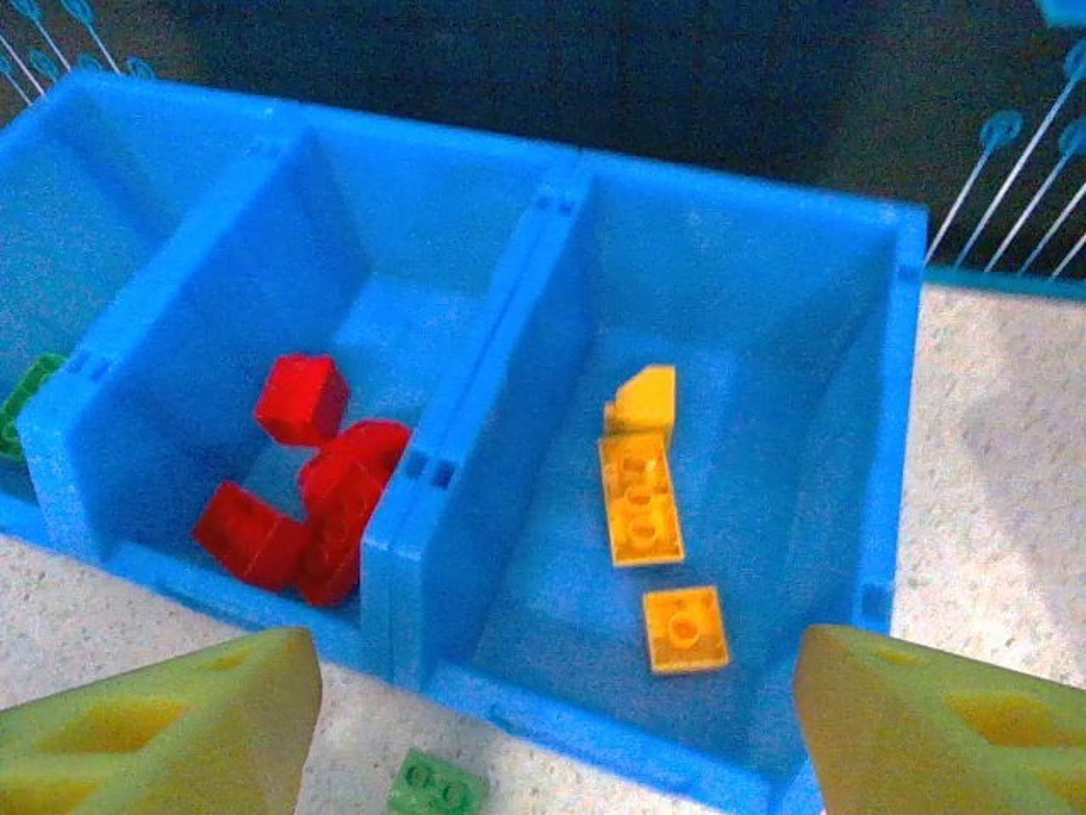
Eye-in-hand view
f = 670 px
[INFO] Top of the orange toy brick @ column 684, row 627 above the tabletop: 2.5cm.
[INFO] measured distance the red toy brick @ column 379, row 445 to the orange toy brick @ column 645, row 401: 13.2cm.
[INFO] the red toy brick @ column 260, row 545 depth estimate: 28.9cm.
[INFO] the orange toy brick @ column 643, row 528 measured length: 6.5cm.
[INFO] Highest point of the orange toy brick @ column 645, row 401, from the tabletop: 3.5cm.
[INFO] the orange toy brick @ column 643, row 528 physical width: 3.2cm.
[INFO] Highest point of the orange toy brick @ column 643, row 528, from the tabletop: 2.7cm.
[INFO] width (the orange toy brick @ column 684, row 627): 3.2cm.
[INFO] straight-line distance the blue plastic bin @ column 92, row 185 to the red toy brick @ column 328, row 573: 28.5cm.
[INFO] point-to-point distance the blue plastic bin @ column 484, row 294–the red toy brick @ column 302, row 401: 13.0cm.
